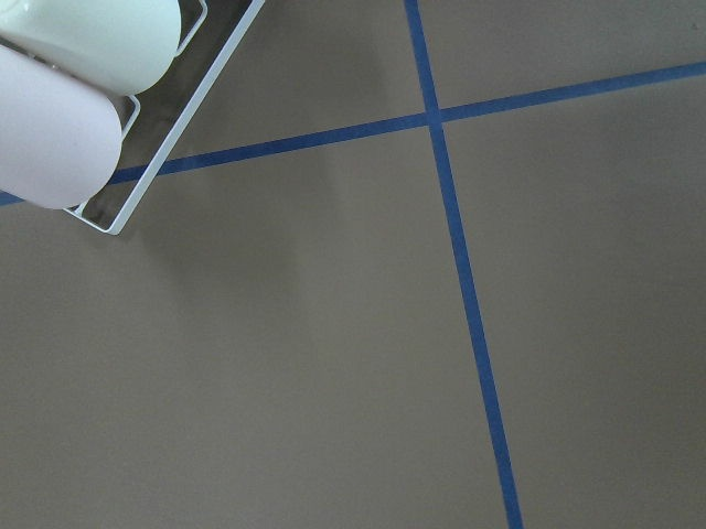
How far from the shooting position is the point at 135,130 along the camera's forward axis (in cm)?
38.0

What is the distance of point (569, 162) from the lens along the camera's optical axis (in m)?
0.37

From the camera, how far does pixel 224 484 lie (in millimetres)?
360

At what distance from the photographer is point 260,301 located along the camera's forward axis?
0.37m

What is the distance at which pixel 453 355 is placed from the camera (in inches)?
14.33

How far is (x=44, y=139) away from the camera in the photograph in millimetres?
256

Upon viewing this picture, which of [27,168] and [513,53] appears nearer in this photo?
[27,168]

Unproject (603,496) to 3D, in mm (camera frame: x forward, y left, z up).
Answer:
(354, -173, -159)

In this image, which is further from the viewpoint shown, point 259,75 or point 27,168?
point 259,75

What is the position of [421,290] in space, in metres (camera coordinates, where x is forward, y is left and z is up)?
(0.368, -0.049, -0.016)

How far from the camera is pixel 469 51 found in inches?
15.01

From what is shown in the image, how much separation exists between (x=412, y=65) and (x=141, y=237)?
0.775 feet

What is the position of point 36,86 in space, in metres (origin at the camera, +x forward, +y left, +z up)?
(0.250, 0.155, 0.089)

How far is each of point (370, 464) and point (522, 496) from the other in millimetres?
108

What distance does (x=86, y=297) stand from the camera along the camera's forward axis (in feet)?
1.22

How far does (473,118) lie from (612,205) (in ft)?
0.39

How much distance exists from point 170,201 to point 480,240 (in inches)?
8.97

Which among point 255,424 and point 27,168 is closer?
point 27,168

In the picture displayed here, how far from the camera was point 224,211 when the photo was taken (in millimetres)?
376

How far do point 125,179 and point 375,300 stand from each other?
0.20 metres

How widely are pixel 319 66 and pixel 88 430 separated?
12.31 inches
